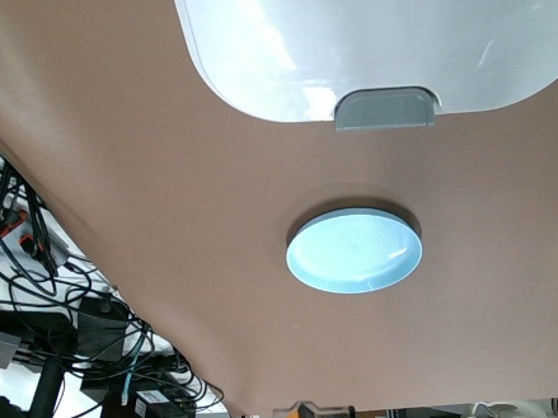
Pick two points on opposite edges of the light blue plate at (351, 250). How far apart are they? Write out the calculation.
Real size ≈ 18.4 cm
Edges: (287, 250), (421, 250)
Size in pixels = 421 − 287 = 134 px
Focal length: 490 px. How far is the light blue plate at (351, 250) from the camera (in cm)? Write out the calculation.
Distance = focal length × real size ÷ size in pixels = 490 × 18.4 ÷ 134 = 67.3 cm
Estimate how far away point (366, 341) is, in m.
0.94
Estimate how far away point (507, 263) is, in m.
0.72
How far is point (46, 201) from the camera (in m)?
0.63
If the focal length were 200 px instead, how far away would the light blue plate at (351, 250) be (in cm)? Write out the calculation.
Distance = focal length × real size ÷ size in pixels = 200 × 18.4 ÷ 134 = 27.5 cm
